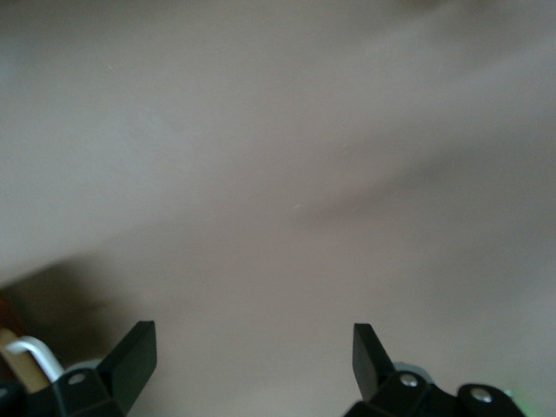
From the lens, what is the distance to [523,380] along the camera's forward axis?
0.608 metres

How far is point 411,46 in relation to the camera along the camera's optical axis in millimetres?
468

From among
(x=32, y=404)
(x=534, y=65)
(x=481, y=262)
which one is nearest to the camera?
(x=32, y=404)

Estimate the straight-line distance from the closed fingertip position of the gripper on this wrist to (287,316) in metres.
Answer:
0.426

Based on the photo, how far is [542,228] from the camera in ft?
1.755

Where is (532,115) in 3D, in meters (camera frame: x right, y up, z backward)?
(0.372, 0.140, -0.492)

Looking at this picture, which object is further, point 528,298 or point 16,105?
point 528,298

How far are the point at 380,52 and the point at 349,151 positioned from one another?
5.64 inches

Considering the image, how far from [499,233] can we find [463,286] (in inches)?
4.11

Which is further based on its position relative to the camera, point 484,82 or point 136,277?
point 136,277

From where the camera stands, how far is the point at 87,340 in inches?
22.87

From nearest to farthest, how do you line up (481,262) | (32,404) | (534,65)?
(32,404)
(534,65)
(481,262)

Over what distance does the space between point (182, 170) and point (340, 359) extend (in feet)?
1.379

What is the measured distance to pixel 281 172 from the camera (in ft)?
1.676

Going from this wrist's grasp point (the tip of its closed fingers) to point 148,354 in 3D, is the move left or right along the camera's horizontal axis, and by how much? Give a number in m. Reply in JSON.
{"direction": "left", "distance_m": 0.046}

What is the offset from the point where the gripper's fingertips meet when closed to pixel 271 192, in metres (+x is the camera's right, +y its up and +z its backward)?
(-0.003, 0.087, -0.355)

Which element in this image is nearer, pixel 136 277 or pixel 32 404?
pixel 32 404

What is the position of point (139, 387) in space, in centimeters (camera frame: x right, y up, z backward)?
(-5.6, -7.1, -13.2)

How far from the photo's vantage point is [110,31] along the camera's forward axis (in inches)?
18.17

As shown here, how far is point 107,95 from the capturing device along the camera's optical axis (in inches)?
19.00

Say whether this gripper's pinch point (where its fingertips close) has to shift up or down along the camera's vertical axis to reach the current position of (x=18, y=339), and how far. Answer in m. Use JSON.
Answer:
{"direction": "down", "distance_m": 0.110}

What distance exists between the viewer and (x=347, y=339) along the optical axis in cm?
58.4

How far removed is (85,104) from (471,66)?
0.558m

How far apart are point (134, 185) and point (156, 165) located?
48 mm

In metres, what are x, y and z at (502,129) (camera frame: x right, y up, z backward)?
(0.332, 0.119, -0.497)

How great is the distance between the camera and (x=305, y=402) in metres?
0.617

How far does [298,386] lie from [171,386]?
230mm
